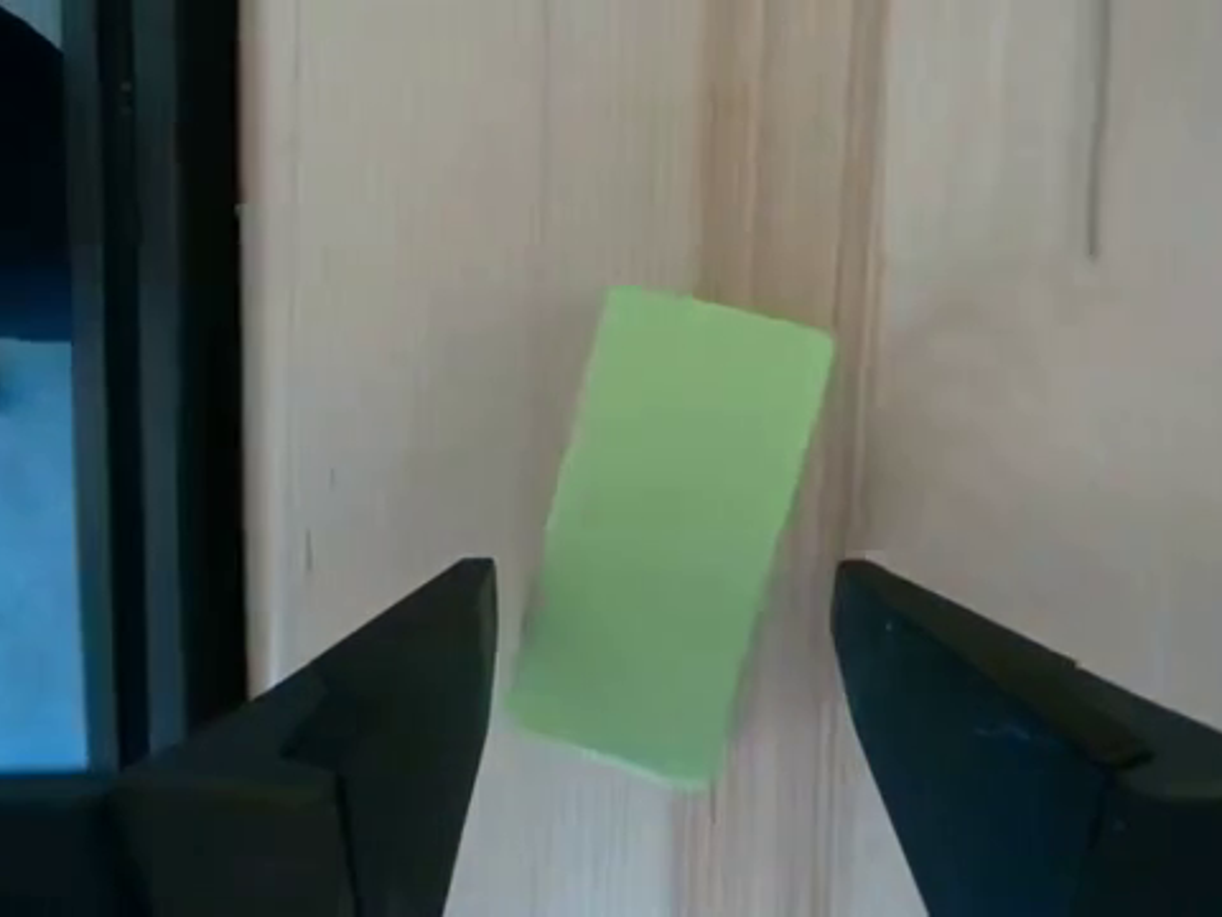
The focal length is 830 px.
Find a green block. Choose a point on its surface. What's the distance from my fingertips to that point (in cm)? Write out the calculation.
Where the fingertips would meet: pixel (683, 597), depth ~ 10.9 cm
Green block: pixel (706, 380), depth ~ 10.1 cm
Ahead = object depth - fingertip depth = 10.1 - 10.9 = -0.8 cm
Right of the fingertips ~ 0.2 cm
Down from the fingertips ~ -2.8 cm
Total distance = sqrt(ahead**2 + right**2 + down**2) = sqrt((-0.8)**2 + 0.2**2 + (-2.8)**2) = 2.9 cm
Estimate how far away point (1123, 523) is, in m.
0.114
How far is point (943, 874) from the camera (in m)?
0.084
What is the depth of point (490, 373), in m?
0.133
